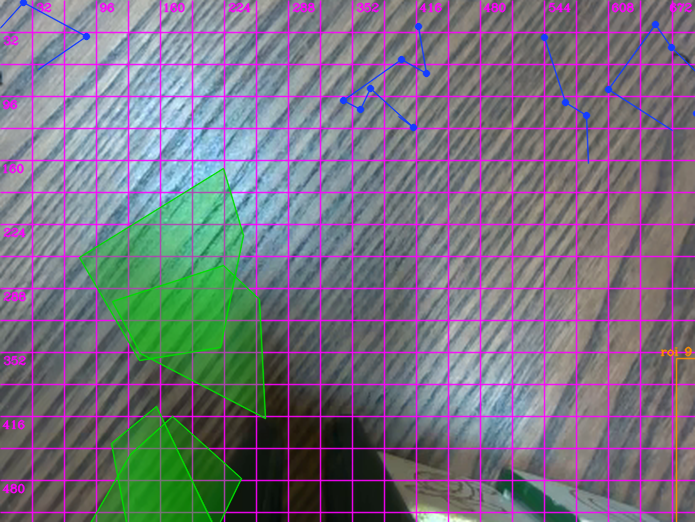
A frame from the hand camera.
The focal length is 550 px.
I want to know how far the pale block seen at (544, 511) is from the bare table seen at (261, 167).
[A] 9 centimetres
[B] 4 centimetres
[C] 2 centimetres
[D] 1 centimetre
[A]
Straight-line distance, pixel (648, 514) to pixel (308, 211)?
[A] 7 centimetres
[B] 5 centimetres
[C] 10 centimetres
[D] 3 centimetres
[C]
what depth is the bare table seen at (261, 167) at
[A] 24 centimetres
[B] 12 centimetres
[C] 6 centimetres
[B]
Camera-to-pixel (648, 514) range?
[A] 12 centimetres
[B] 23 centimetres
[A]
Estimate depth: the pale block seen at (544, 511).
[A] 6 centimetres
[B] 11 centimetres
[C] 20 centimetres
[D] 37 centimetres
[B]
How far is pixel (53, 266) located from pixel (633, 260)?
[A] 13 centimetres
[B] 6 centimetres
[A]
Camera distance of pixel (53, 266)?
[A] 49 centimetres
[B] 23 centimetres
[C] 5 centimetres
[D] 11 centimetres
[D]
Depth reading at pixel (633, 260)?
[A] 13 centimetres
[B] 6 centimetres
[A]
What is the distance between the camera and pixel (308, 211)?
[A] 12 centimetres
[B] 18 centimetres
[A]
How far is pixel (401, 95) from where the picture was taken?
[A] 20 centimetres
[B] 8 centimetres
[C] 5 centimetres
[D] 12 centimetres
[D]
